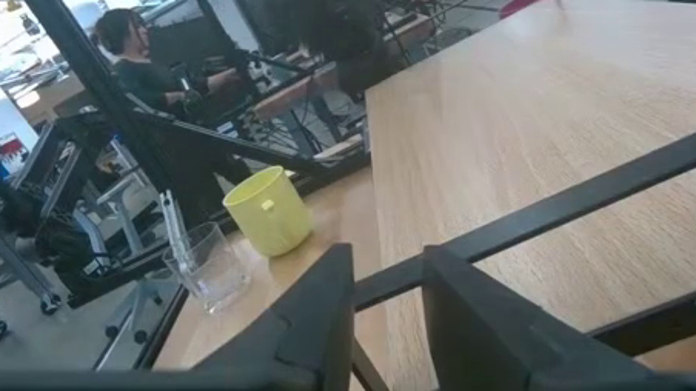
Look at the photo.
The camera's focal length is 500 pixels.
Depth of pixel x=220, y=200 minus depth of pixel x=364, y=187?
Answer: Approx. 5.1 in.
is pixel x=334, y=14 behind pixel x=324, y=320 depth-wise
(Y/N)
Answer: Y.
Need depth of pixel x=167, y=207 from the camera.
Answer: Approx. 30.7 in.
is pixel x=427, y=311 more distant from the lens than pixel x=188, y=193
(Y/N)
Answer: N.
Calculate the distance from pixel x=188, y=193 to pixel x=334, y=14.
Answer: Approx. 15.1 in.
how far pixel x=427, y=311 from pixel x=220, y=200
Answer: Approx. 30.1 in.
In the actual world, pixel x=324, y=320 is how far from pixel x=364, y=187?
Answer: Approx. 25.0 in.
